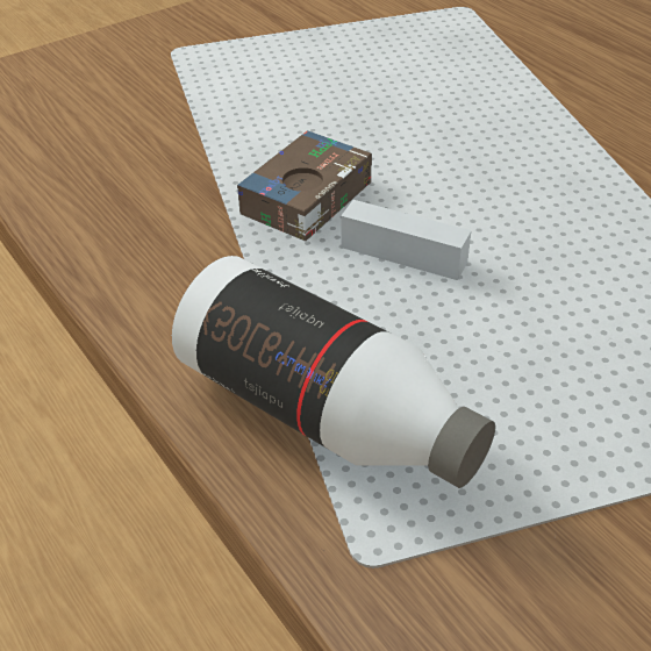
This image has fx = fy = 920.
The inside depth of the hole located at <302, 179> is 0.4 centimetres.
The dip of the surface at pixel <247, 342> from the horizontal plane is 47 deg.
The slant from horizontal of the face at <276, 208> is 90 deg.
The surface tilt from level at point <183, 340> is 77 deg.
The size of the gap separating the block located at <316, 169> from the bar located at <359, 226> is 1.7 centimetres.
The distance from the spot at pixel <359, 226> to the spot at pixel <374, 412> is 15.8 centimetres.
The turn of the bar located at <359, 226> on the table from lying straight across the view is 25 deg.
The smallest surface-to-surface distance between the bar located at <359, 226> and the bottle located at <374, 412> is 7.4 centimetres.
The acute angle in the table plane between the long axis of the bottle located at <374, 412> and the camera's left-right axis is 38 deg.
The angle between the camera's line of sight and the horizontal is 43 deg.
